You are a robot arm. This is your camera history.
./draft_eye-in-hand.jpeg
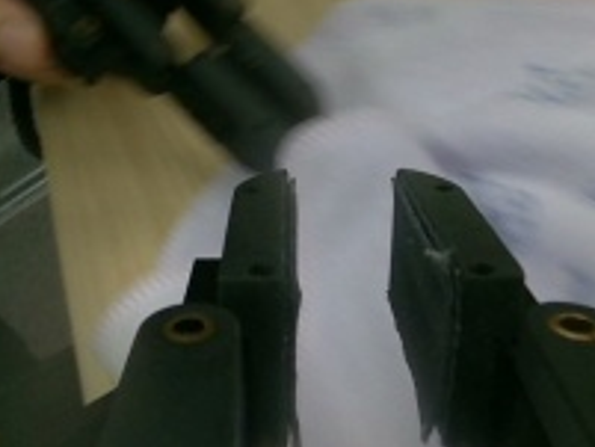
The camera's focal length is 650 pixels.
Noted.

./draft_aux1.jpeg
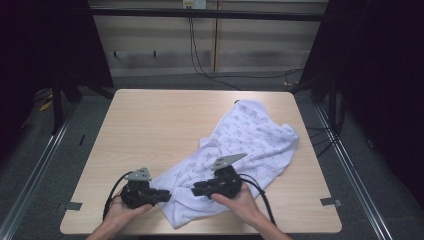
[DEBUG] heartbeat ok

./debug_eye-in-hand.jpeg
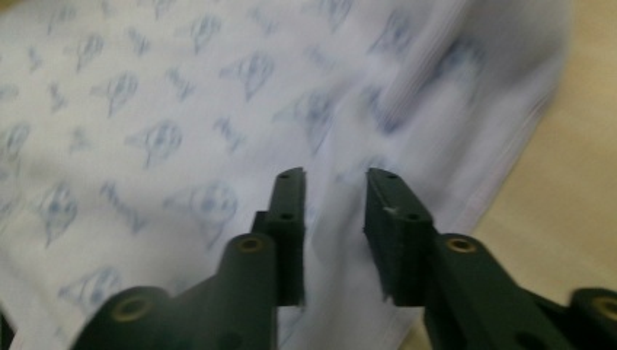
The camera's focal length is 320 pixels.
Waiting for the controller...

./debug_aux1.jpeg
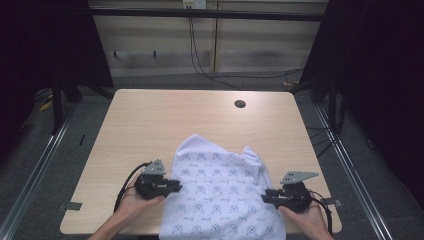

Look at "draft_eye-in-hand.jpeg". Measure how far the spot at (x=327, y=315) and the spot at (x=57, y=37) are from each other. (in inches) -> 4.5 inches
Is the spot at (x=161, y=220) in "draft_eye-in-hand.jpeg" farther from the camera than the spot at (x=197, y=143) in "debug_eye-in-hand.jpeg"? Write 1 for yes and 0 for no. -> 1
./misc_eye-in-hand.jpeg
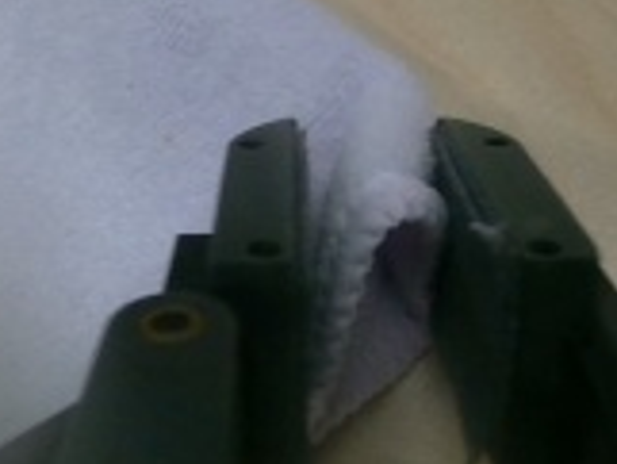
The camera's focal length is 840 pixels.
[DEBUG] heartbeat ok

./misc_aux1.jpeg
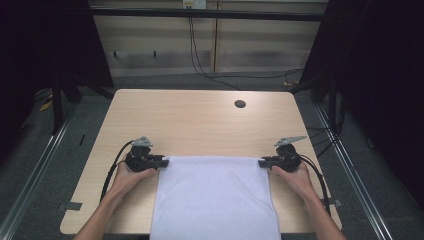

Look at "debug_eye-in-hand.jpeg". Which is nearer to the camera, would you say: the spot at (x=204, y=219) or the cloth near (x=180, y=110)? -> the spot at (x=204, y=219)
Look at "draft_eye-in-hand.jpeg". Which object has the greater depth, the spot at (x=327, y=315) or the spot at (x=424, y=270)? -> the spot at (x=327, y=315)
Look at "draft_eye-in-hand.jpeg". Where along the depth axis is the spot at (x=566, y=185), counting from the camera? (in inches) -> 6.9 inches
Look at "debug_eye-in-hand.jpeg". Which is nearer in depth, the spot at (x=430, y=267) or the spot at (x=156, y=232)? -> the spot at (x=430, y=267)
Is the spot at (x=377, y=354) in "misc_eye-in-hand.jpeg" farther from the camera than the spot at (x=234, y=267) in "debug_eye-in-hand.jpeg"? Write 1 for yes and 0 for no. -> 1
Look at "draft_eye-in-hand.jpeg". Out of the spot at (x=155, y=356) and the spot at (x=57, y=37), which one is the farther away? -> the spot at (x=57, y=37)
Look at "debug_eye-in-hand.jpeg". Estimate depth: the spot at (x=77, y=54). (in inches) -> 8.1 inches
